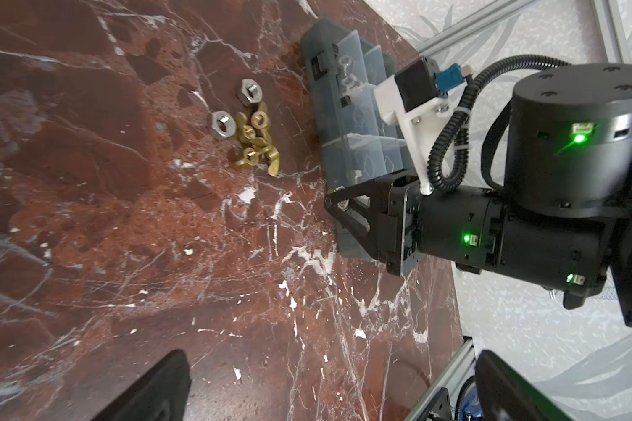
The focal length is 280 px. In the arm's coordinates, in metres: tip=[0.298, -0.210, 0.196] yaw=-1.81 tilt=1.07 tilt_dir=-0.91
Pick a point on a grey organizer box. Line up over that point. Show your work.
Grey organizer box: pixel (349, 64)
Going straight down, the gripper lands at: (143, 331)
Offset right in the image: about 0.192 m
Offset up in the image: about 0.324 m
Image right, in the arm's axes = (cos(yaw), sin(yaw)) = (cos(-1.81), sin(-1.81)) = (-0.237, -0.972)
Image up, in the arm's axes = (-sin(yaw), cos(yaw)) = (0.972, -0.237)
Move = offset right * image right + offset up * image up = 0.192 * (-0.237, -0.972) + 0.324 * (0.972, -0.237) = (0.269, -0.263) m
Target = tip + move = (0.298, -0.210) + (0.269, -0.263) = (0.567, -0.473) m
Length of the move = sqrt(0.269^2 + (-0.263)^2) = 0.376 m
Lined up before moving (within 0.02 m)? 0.376 >= 0.02, so no
